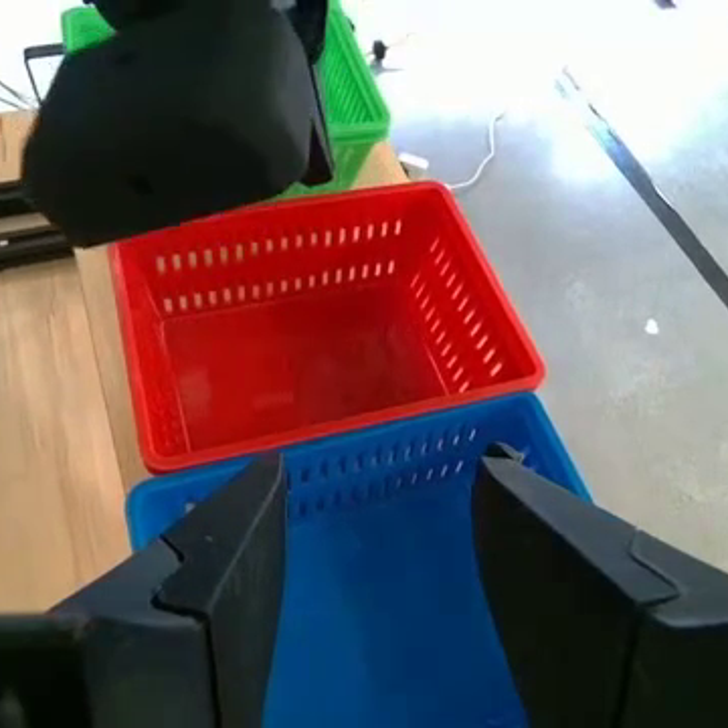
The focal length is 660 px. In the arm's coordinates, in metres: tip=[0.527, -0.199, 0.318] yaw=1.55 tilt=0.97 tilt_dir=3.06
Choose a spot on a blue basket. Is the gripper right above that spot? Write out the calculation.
Blue basket: pixel (369, 605)
Spot straight below the gripper: (308, 670)
Error right in the image ≈ 0.024 m
Error up in the image ≈ 0.025 m
Image right, in the arm's axes = (cos(yaw), sin(yaw)) = (cos(1.55), sin(1.55)) = (0.021, 1.000)
Image up, in the arm's axes = (-sin(yaw), cos(yaw)) = (-1.000, 0.021)
Move = error right * image right + error up * image up = 0.024 * (0.021, 1.000) + 0.025 * (-1.000, 0.021) = (-0.024, 0.025) m
Goal = tip + move = (0.527, -0.199) + (-0.024, 0.025) = (0.503, -0.174) m
Length of the move = sqrt((-0.024)^2 + 0.025^2) = 0.035 m
Lined up (within 0.02 m)? 0.035 >= 0.02, so no
